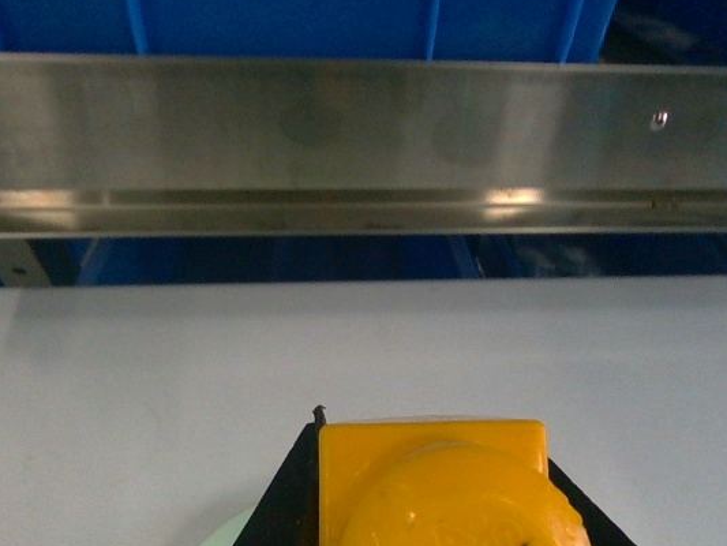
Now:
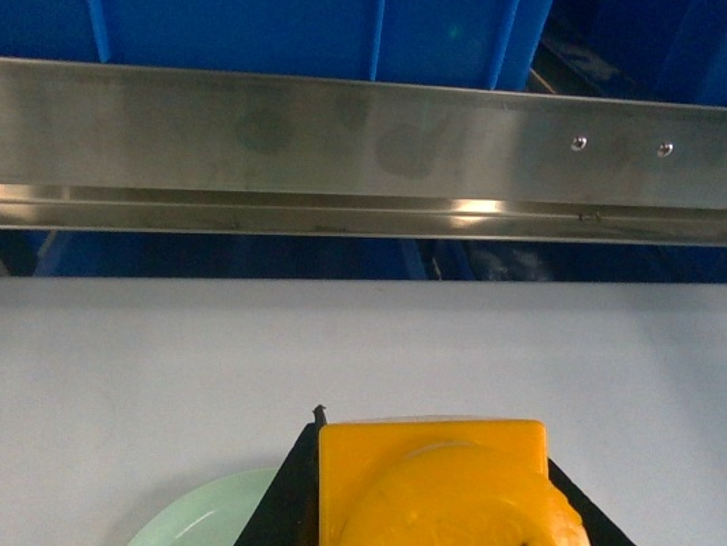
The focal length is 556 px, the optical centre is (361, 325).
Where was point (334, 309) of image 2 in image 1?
[385, 312]
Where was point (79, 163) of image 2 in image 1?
[118, 165]
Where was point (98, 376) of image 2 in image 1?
[143, 388]
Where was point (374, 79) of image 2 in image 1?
[430, 60]
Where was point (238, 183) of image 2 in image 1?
[283, 180]
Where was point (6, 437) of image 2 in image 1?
[51, 454]
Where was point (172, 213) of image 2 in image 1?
[215, 215]
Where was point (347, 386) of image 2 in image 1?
[402, 395]
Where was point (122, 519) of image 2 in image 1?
[170, 541]
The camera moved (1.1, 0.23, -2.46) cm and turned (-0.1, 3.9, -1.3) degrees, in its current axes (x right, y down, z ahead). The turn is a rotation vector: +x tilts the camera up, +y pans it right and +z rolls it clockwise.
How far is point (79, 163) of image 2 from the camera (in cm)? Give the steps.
Same point in image 1: (118, 165)
Lens distortion: small
Corrected for the turn = (118, 165) rotated by (0.1, -3.9, 1.3) degrees = (75, 153)
Parallax in y = 153 - 163 = -10 px
Pixels from centre = 153 - 325 = -172 px
Depth = (focal length * move down - pixels from centre * move ahead) / parallax = (556 * 0.23 - (-172) * (-2.46)) / (-10) = (127.88 - 423.12) / (-10) = -295.24 / (-10) = 29.5 cm
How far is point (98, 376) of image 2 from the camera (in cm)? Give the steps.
Same point in image 1: (143, 388)
Lens distortion: small
Corrected for the turn = (143, 388) rotated by (0.1, -3.9, 1.3) degrees = (97, 383)
Parallax in y = 383 - 376 = 7 px, too small to triangulate
Depth by eye ≈ 36.3 cm
